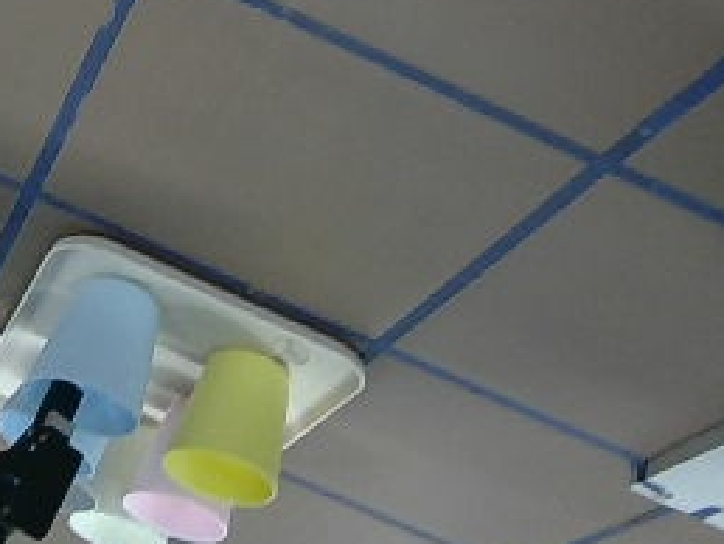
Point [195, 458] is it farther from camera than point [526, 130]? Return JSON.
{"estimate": true}

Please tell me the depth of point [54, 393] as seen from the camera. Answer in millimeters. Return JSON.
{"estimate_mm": 799}

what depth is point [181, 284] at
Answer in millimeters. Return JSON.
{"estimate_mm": 816}

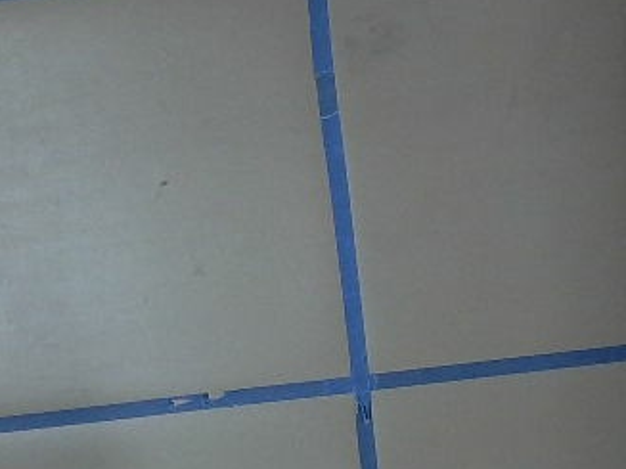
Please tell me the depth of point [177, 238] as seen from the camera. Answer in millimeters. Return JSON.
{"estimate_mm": 494}

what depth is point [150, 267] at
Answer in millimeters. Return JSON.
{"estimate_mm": 498}

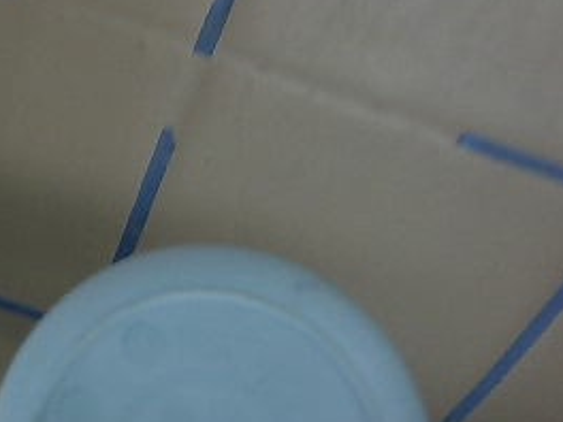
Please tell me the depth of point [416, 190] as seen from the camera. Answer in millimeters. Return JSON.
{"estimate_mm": 548}

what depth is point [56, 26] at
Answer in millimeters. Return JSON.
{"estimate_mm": 489}

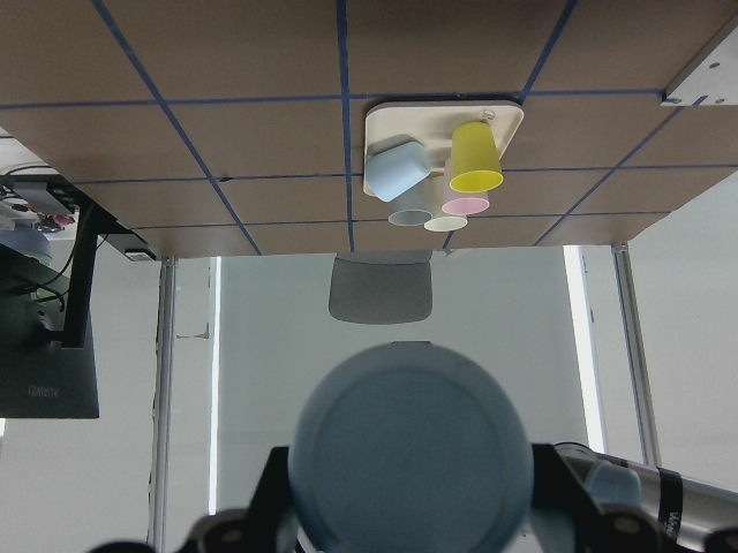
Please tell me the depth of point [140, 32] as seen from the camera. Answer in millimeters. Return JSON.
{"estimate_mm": 570}

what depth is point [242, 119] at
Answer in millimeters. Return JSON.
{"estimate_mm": 746}

